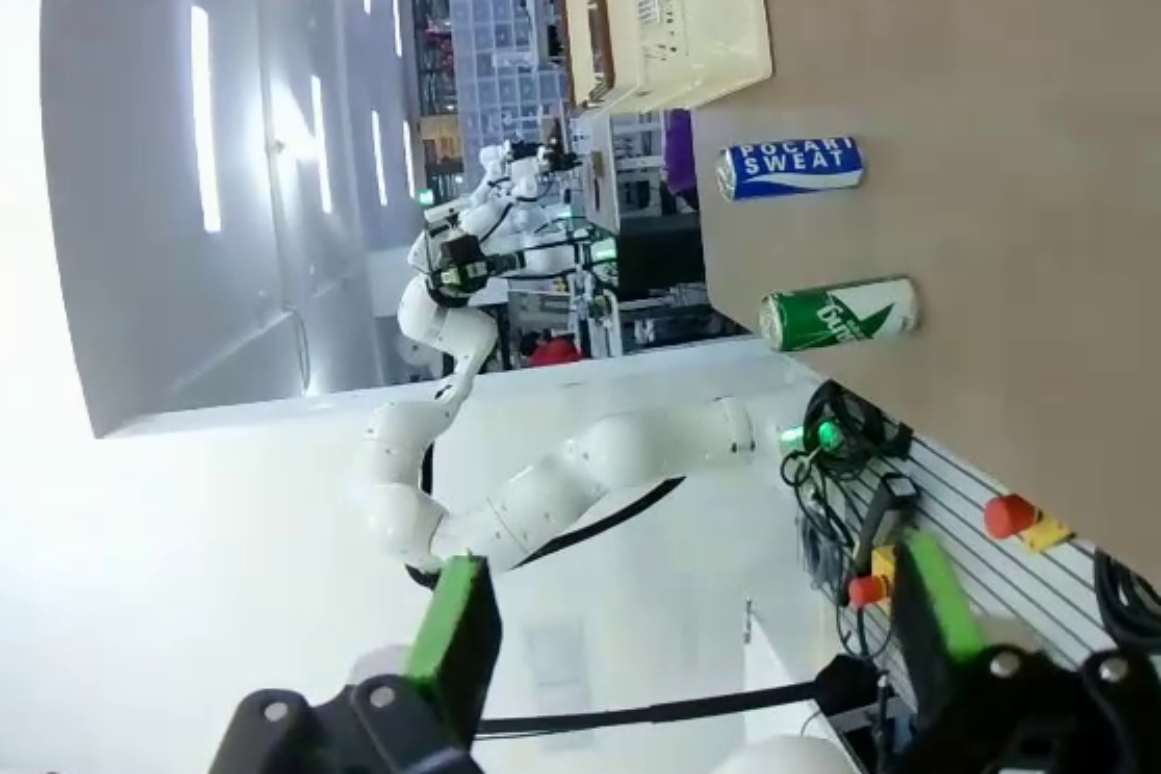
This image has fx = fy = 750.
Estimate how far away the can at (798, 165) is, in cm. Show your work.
Actual span ~ 14.1 cm
Edges: (717, 175), (862, 159)
Span in pixels = sqrt((862 - 717)**2 + (175 - 159)**2) = 146 px
Distance from the camera = focal length * actual span / span in pixels = 750 * 14.1 / 146 = 72.4 cm
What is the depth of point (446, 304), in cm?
124.4
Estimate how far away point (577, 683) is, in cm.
225.2
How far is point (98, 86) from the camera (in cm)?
211.5
